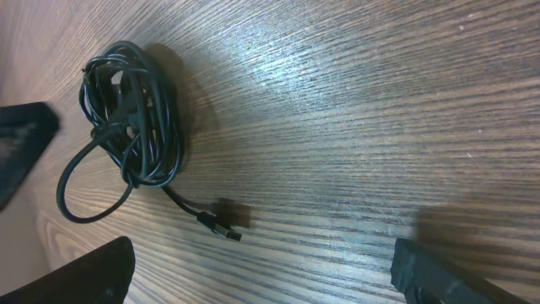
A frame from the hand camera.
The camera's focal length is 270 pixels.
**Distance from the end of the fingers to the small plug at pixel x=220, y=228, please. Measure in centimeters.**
8.0

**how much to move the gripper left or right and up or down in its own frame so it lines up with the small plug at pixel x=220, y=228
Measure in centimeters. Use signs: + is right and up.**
(-2.9, -4.2)

